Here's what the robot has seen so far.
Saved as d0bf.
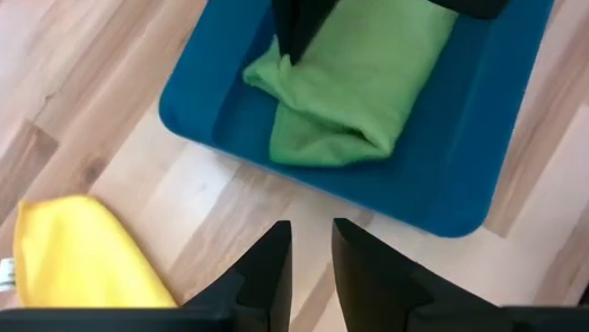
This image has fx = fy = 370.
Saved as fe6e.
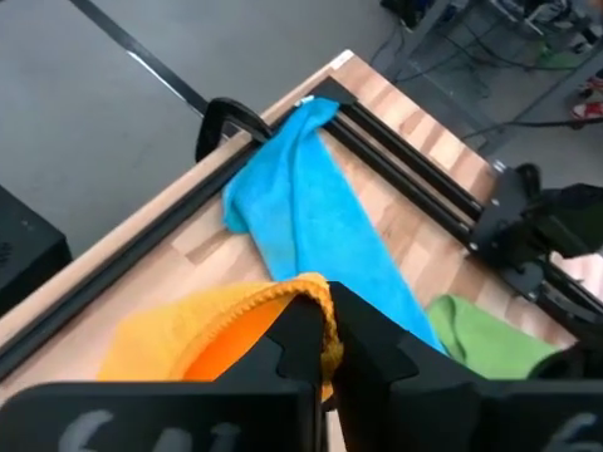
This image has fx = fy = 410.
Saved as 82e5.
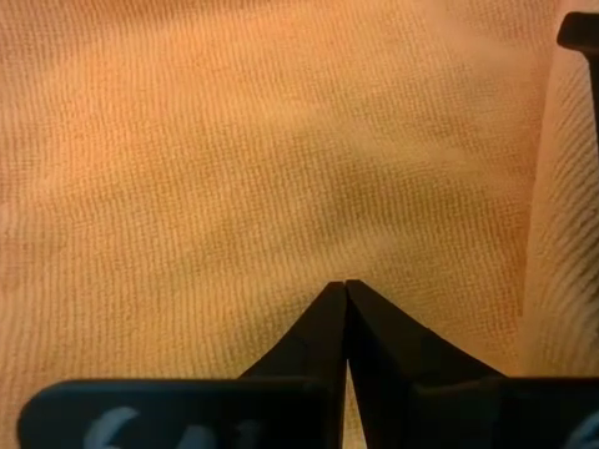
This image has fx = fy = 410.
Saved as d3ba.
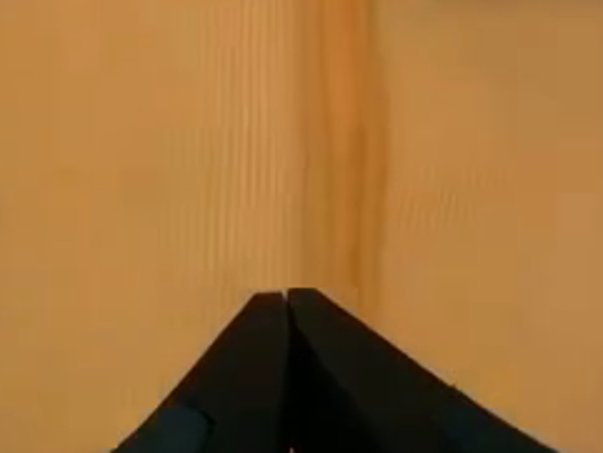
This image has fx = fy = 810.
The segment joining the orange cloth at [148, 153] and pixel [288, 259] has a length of 0.036 metres.
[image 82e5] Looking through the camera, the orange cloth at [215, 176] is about 0.127 metres away.
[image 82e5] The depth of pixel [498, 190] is 0.130 metres.
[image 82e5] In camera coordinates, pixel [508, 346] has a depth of 0.116 metres.
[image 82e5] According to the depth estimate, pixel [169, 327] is 0.114 metres from the camera.
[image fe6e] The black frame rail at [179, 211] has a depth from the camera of 0.461 metres.
